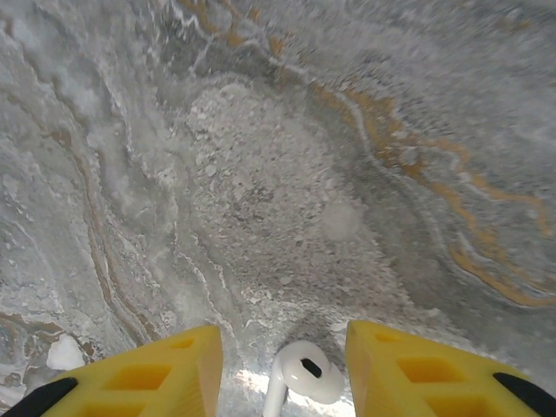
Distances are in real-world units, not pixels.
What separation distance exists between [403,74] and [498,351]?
0.287 ft

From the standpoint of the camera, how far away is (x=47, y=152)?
0.139 metres

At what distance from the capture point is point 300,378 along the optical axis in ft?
0.367

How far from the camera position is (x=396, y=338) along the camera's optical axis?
3.11 inches

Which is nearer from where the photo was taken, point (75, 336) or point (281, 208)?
point (281, 208)

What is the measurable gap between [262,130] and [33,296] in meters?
0.122

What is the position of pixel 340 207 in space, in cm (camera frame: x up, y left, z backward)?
(0.0, -2.0, -11.0)

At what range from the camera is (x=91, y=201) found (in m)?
0.136

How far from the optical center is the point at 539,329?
0.322ft

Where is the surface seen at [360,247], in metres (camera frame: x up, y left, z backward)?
(-0.013, -0.026, -0.110)

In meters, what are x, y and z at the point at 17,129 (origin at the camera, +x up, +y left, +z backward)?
(0.033, 0.108, -0.143)

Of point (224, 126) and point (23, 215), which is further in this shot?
point (23, 215)

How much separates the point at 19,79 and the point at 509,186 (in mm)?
183

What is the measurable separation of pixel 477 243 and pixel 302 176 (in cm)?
5.6

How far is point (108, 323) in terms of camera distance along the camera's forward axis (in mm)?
138

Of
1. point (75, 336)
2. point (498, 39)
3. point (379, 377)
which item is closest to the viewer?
point (379, 377)

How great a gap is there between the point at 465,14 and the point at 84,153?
0.454 feet

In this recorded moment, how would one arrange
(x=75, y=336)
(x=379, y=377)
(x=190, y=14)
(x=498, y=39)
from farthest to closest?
1. (x=75, y=336)
2. (x=190, y=14)
3. (x=498, y=39)
4. (x=379, y=377)

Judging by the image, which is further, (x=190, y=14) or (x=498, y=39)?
(x=190, y=14)

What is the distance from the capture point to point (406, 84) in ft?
0.337

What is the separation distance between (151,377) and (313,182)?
0.071 meters

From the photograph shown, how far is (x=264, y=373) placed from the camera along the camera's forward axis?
0.399 feet

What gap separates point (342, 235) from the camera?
0.111 metres
